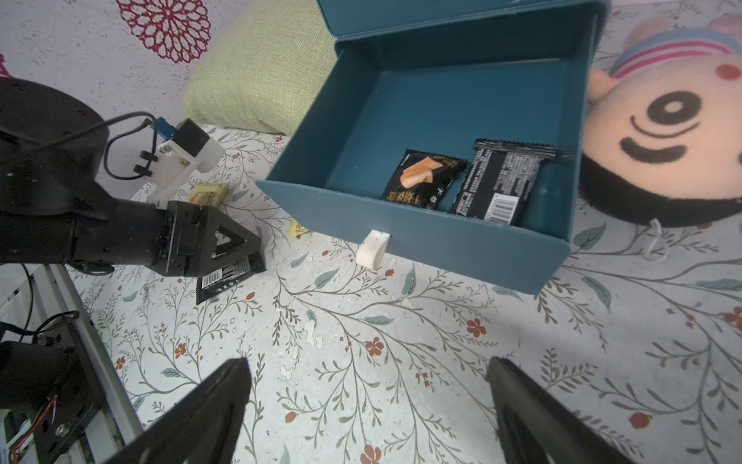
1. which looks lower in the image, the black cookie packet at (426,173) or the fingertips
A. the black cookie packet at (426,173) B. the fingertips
B. the fingertips
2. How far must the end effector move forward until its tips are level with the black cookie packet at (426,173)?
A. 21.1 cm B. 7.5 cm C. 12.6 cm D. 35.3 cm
C. 12.6 cm
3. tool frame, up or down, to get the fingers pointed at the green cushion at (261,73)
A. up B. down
A. up
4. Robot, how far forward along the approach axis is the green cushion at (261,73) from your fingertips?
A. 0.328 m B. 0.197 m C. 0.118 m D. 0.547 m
A. 0.328 m
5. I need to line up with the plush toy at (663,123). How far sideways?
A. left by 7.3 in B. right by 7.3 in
B. right by 7.3 in
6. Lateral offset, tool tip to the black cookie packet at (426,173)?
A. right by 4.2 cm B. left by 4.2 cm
A. right by 4.2 cm
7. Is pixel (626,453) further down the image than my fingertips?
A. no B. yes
B. yes
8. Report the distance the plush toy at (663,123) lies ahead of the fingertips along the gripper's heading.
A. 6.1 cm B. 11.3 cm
B. 11.3 cm
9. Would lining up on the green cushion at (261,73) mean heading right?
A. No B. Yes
A. No
